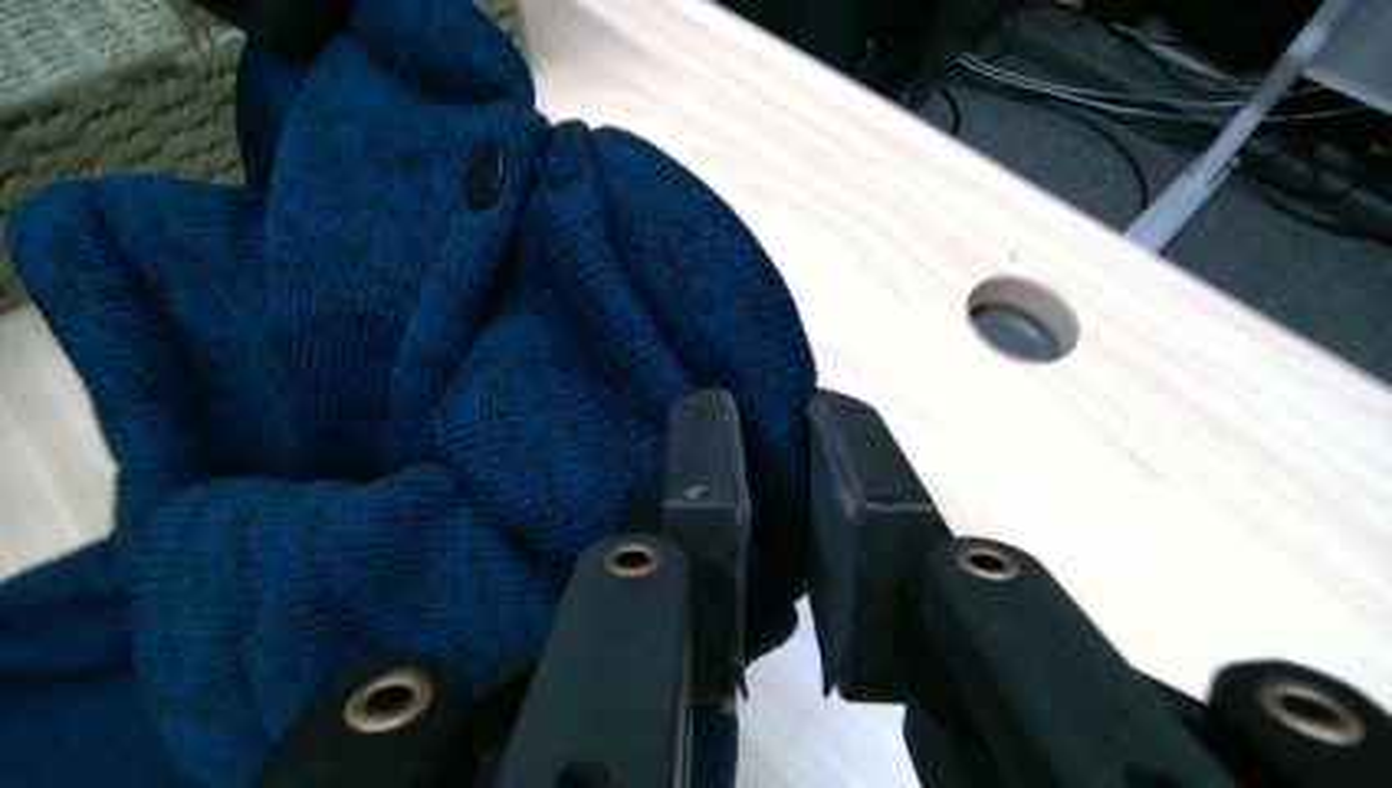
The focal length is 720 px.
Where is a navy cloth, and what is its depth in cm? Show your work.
Pixel: (389, 349)
Edge pixels: (90, 392), (809, 392)
Span in the image = 809 - 90 = 719 px
True span ~ 11.1 cm
Distance from the camera = focal length * true span / span in the image = 720 * 11.1 / 719 = 11.1 cm
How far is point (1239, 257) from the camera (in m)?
1.369
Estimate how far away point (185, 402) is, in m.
0.118
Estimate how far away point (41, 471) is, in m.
0.258
